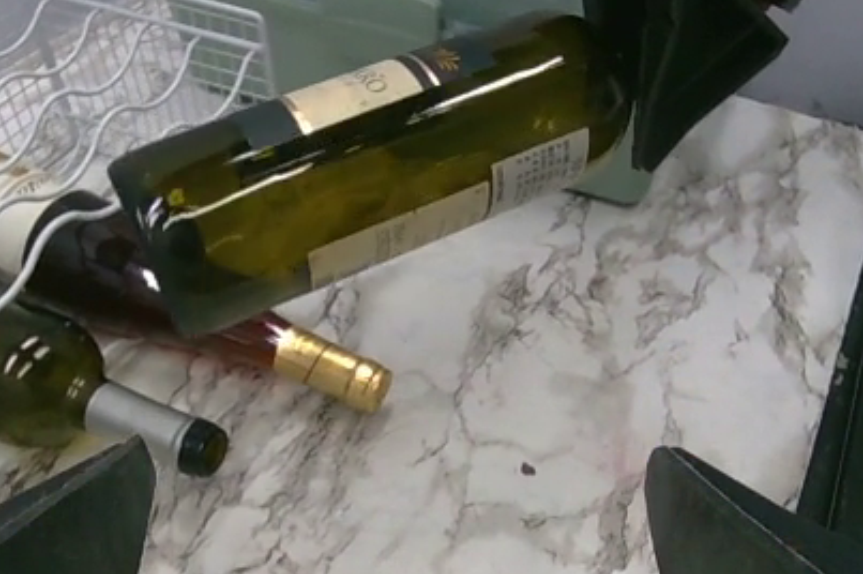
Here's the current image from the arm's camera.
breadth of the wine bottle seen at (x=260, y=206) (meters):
0.07
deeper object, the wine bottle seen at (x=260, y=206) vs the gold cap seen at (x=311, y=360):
gold cap
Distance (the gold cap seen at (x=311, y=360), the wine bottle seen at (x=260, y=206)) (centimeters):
19
